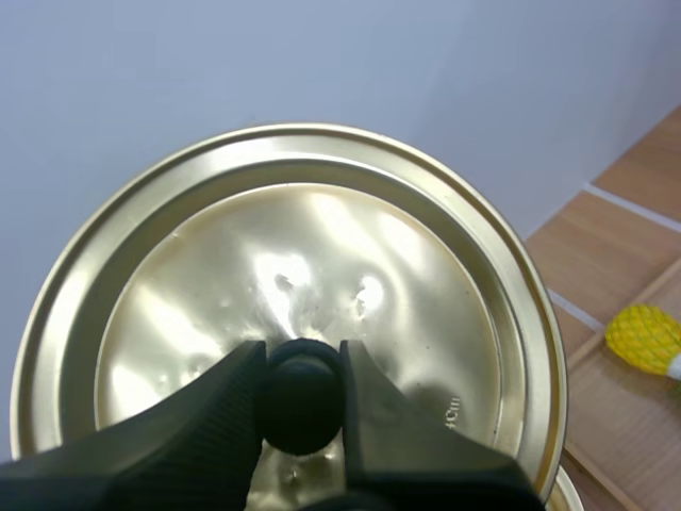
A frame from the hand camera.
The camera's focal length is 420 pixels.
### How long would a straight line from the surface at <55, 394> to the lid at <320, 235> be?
0.10 metres

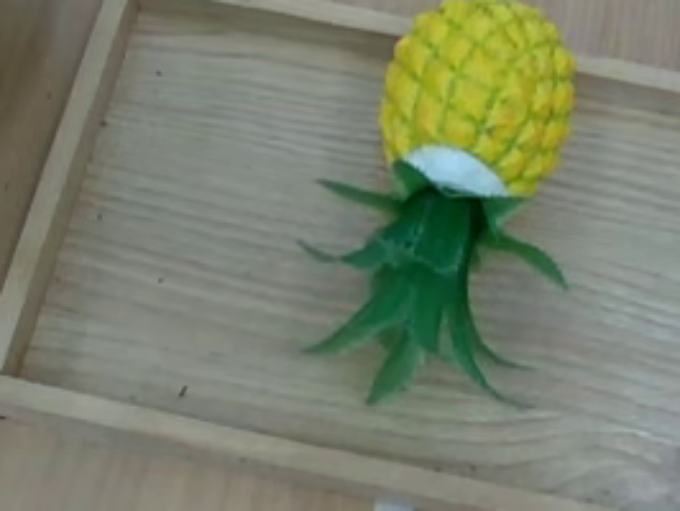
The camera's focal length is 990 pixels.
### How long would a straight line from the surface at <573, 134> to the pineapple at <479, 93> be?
0.07 metres

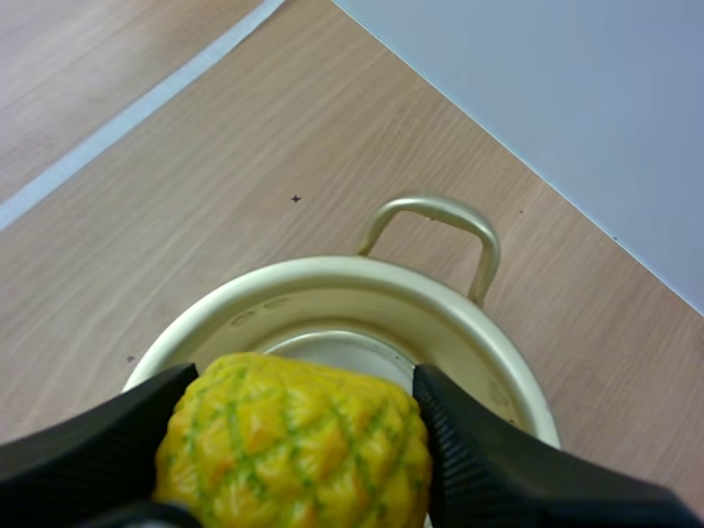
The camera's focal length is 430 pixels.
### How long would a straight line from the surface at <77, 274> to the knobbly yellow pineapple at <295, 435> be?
0.20 metres

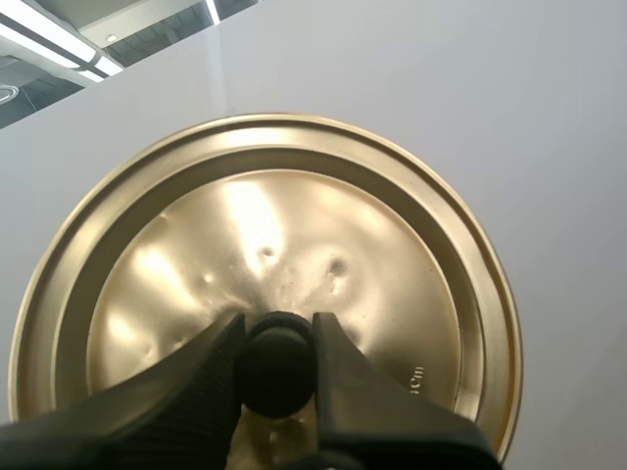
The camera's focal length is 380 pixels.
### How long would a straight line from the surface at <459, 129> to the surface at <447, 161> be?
0.04 metres

